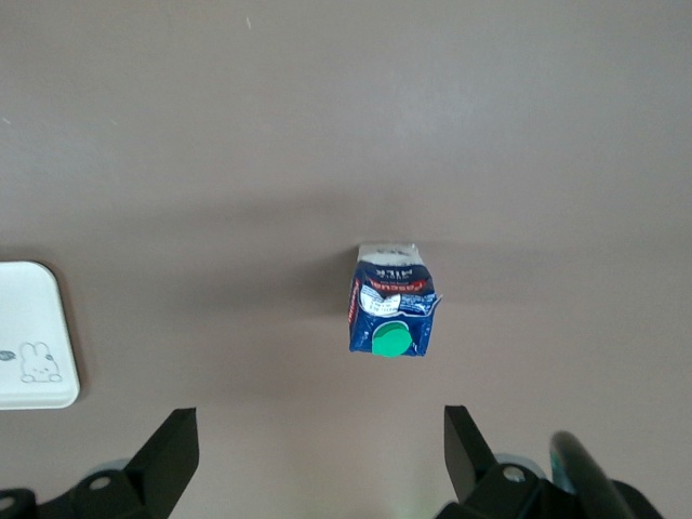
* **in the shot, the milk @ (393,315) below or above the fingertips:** Above.
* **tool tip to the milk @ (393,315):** 18.8 centimeters.
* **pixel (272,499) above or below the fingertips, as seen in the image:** Below.
